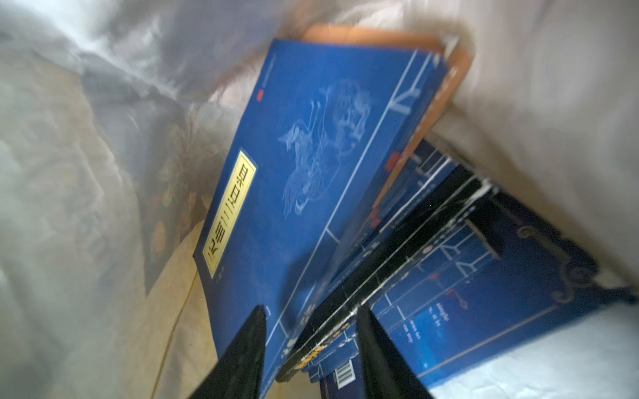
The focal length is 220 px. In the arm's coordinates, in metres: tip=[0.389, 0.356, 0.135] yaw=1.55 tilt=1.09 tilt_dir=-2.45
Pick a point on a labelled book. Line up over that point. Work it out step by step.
Labelled book: pixel (311, 155)
Where the gripper would land: (416, 301)
Error right in the image ≈ 0.004 m
Error up in the image ≈ 0.069 m
Image right, in the arm's axes = (cos(yaw), sin(yaw)) = (cos(1.55), sin(1.55)) = (0.021, 1.000)
Image up, in the arm's axes = (-sin(yaw), cos(yaw)) = (-1.000, 0.021)
Move = error right × image right + error up × image up = 0.004 × (0.021, 1.000) + 0.069 × (-1.000, 0.021) = (-0.069, 0.005) m
Target = tip + move = (0.389, 0.356) + (-0.069, 0.005) = (0.320, 0.361) m
Distance to move = √((-0.069)² + 0.005²) = 0.069 m
Lined up before the move (within 0.02 m)? 0.069 ≥ 0.02, so no
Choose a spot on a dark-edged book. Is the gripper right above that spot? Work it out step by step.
Dark-edged book: pixel (398, 263)
Where the gripper would land: (416, 301)
Error right in the image ≈ 0.006 m (measured in the arm's xy plane; from this camera angle, the point appears left of the landing spot)
Error up in the image ≈ 0.023 m
Image right, in the arm's axes = (cos(yaw), sin(yaw)) = (cos(1.55), sin(1.55)) = (0.021, 1.000)
Image up, in the arm's axes = (-sin(yaw), cos(yaw)) = (-1.000, 0.021)
Move = error right × image right + error up × image up = 0.006 × (0.021, 1.000) + 0.023 × (-1.000, 0.021) = (-0.023, 0.006) m
Target = tip + move = (0.389, 0.356) + (-0.023, 0.006) = (0.366, 0.362) m
Distance to move = √((-0.023)² + 0.006²) = 0.024 m
Lined up (within 0.02 m)? 0.024 ≥ 0.02, so no
